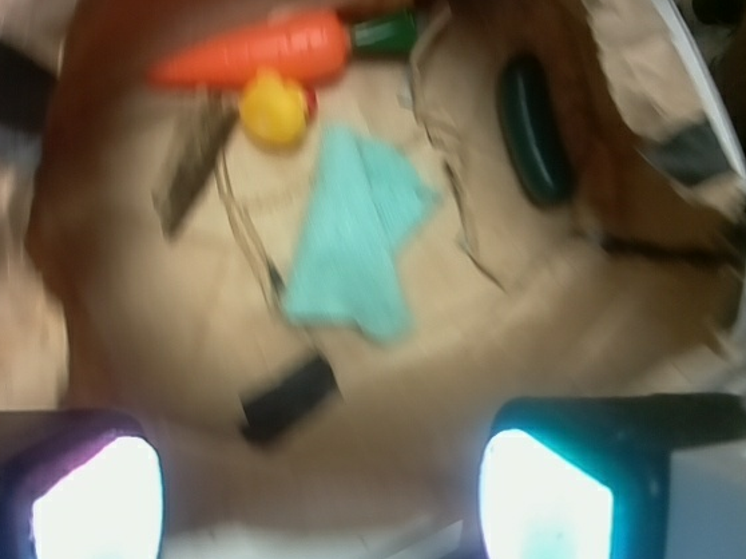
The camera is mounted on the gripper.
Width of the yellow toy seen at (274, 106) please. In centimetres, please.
~3.2 cm.

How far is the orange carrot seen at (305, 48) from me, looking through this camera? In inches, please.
~7.6 in.

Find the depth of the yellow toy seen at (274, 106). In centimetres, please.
~19.3 cm.

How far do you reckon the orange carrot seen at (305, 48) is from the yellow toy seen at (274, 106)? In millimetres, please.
~29 mm.

